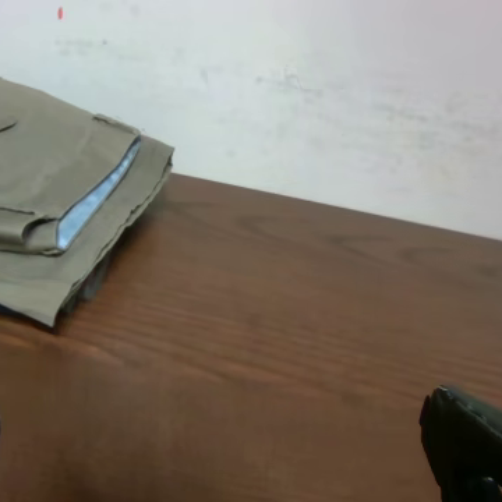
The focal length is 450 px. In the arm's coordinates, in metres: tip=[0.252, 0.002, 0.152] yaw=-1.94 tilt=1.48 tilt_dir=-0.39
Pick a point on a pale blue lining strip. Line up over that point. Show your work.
Pale blue lining strip: at (92, 198)
Where the gripper would land: below the picture
Offset right in the picture ~ -0.076 m
Offset up in the picture ~ 0.284 m
Picture right, in the arm's axes = (cos(yaw), sin(yaw)) = (cos(-1.94), sin(-1.94)) = (-0.361, -0.933)
Picture up, in the arm's axes = (-sin(yaw), cos(yaw)) = (0.933, -0.361)
Move = offset right * picture right + offset up * picture up = -0.076 * (-0.361, -0.933) + 0.284 * (0.933, -0.361) = (0.292, -0.032) m
Goal = tip + move = (0.252, 0.002) + (0.292, -0.032) = (0.544, -0.030) m
Distance to move = sqrt(0.292**2 + (-0.032)**2) = 0.294 m
Lined up before moving (within 0.02 m)? 0.294 >= 0.02, so no
